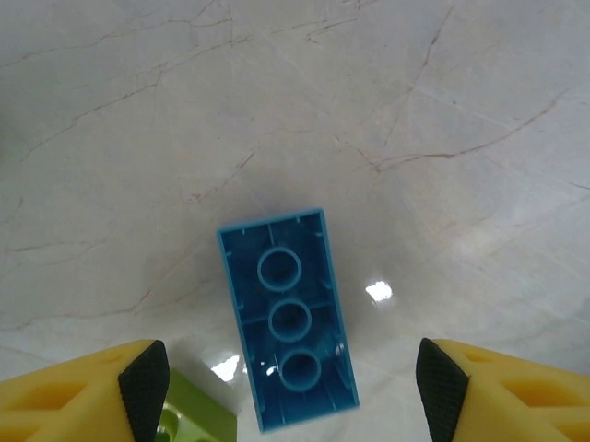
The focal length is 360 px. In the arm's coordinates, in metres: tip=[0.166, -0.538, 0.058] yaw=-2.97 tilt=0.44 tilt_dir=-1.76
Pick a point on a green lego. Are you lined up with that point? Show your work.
Green lego: at (191, 418)
Spot straight below the gripper: (283, 336)
Gap right in the picture ≈ -0.029 m
Gap up in the picture ≈ -0.025 m
Picture right, in the arm's axes = (cos(yaw), sin(yaw)) = (cos(-2.97), sin(-2.97)) = (-0.985, -0.171)
Picture up, in the arm's axes = (-sin(yaw), cos(yaw)) = (0.171, -0.985)
Move = gap right · picture right + gap up · picture up = -0.029 · (-0.985, -0.171) + (-0.025) · (0.171, -0.985) = (0.024, 0.030) m
Target = tip + move = (0.166, -0.538) + (0.024, 0.030) = (0.190, -0.508) m
Distance to move = √(0.024² + 0.030²) = 0.038 m
Lined up (within 0.02 m)? 0.038 ≥ 0.02, so no
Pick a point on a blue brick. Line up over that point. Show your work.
Blue brick: at (279, 271)
Spot straight below the gripper: (283, 336)
Gap right in the picture ≈ -0.001 m
Gap up in the picture ≈ 0.019 m
Picture right, in the arm's axes = (cos(yaw), sin(yaw)) = (cos(-2.97), sin(-2.97)) = (-0.985, -0.171)
Picture up, in the arm's axes = (-sin(yaw), cos(yaw)) = (0.171, -0.985)
Move = gap right · picture right + gap up · picture up = -0.001 · (-0.985, -0.171) + 0.019 · (0.171, -0.985) = (0.004, -0.019) m
Target = tip + move = (0.166, -0.538) + (0.004, -0.019) = (0.170, -0.557) m
Distance to move = √(0.004² + (-0.019)²) = 0.019 m
Lined up to begin with (within 0.02 m)? 0.019 < 0.02, so yes
